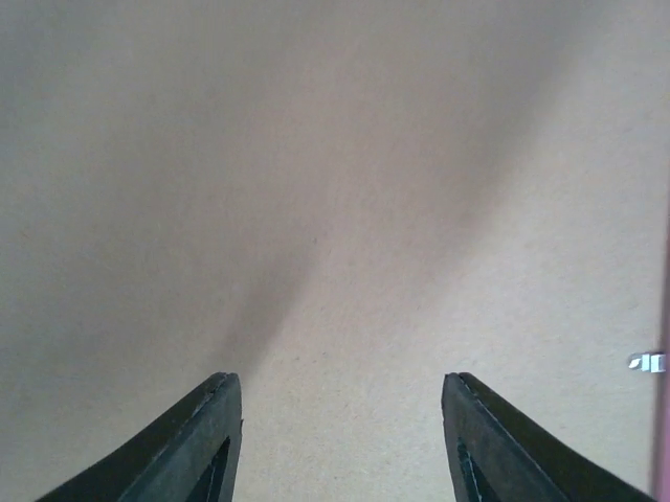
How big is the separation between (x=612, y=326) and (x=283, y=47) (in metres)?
0.194

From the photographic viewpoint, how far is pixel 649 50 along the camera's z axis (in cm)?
19.7

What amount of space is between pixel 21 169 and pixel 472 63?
188 millimetres

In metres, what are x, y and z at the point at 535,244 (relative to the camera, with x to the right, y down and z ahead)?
(0.090, -0.004, 0.185)

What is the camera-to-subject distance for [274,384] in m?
0.161

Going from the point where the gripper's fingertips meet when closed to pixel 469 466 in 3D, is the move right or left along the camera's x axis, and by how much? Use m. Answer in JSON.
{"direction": "right", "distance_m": 0.026}

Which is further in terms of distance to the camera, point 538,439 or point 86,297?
point 86,297

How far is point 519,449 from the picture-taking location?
61 mm

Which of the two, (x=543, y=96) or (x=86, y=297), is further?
(x=543, y=96)

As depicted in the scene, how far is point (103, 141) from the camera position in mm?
153

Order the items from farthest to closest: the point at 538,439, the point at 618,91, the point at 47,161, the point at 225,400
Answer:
the point at 618,91
the point at 47,161
the point at 225,400
the point at 538,439

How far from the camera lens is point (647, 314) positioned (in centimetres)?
19.4

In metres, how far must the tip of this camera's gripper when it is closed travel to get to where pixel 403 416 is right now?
0.087

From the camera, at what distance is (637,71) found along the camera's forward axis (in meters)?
0.196

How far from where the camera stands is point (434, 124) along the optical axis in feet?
0.584

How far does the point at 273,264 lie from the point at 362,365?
0.181ft

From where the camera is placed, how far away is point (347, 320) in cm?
16.7

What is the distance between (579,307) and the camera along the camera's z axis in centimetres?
18.7

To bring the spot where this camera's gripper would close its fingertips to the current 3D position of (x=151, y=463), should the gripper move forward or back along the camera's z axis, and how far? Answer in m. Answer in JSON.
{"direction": "back", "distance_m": 0.037}

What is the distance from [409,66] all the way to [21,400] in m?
0.200

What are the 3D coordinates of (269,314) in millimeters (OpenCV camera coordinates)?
(-26, 24, 162)

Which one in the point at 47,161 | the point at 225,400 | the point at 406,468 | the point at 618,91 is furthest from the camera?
the point at 618,91

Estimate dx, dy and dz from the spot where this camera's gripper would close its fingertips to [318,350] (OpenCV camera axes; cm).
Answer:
(-0.8, 0.6, 6.9)

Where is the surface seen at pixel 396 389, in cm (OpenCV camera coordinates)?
(2.5, 5.7, 17.0)

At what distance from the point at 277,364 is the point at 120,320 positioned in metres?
0.061

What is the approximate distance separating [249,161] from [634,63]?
18.9cm
